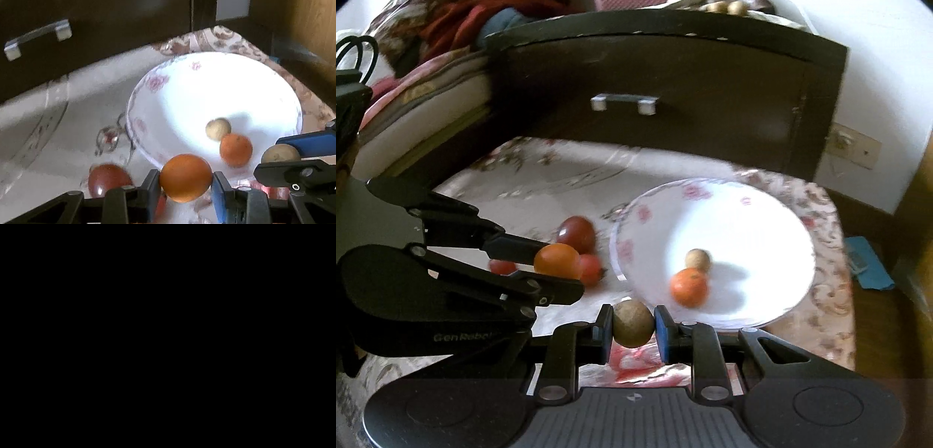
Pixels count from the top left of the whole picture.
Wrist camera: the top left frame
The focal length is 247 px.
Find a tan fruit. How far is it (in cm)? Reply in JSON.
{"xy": [218, 128], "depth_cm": 22.1}
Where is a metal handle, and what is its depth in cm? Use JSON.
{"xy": [64, 31], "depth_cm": 25.2}
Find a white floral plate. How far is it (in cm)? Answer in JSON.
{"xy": [267, 78], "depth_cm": 26.9}
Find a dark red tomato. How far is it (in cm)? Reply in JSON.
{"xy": [108, 179], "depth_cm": 18.1}
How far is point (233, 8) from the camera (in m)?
0.83
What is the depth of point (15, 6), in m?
0.21
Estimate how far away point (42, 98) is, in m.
0.28
